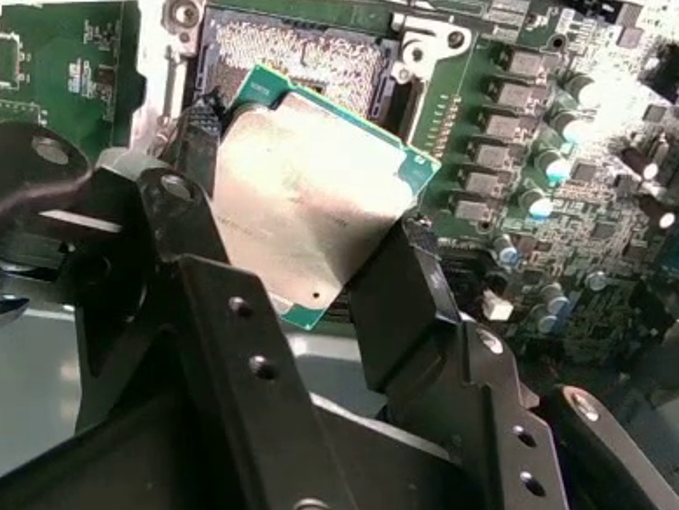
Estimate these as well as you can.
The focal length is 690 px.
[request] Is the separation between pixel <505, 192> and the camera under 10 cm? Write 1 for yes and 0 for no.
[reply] 0
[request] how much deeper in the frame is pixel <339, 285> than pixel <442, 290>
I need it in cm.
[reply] Roughly 2.0 cm.
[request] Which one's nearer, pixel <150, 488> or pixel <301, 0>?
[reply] Pixel <150, 488>.
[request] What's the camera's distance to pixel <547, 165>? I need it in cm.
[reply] Roughly 23.5 cm.
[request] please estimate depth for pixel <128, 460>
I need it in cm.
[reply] Roughly 7.0 cm.
